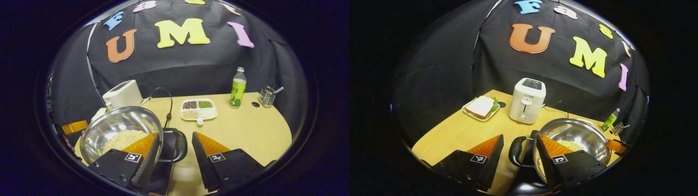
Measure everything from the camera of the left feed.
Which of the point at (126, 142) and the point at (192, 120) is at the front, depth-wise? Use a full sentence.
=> Comparing the point at (126, 142) and the point at (192, 120), the smaller distance from the camera belongs to the point at (126, 142).
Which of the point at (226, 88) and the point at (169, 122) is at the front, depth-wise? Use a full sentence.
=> Comparing the point at (226, 88) and the point at (169, 122), the smaller distance from the camera belongs to the point at (169, 122).
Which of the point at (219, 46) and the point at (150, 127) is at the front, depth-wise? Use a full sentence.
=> Comparing the point at (219, 46) and the point at (150, 127), the smaller distance from the camera belongs to the point at (150, 127).
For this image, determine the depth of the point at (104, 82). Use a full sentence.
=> The distance between the camera and the point at (104, 82) comes out to 57.1 cm.
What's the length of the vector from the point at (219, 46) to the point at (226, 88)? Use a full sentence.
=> From the point at (219, 46) to the point at (226, 88) it is 36.0 cm.
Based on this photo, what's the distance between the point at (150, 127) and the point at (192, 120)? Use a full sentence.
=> In the real scene, the point at (150, 127) and the point at (192, 120) are separated by 18.9 cm, point to point.
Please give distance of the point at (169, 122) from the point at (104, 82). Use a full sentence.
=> The point at (104, 82) lies at a distance from the point at (169, 122) of about 69.6 cm.
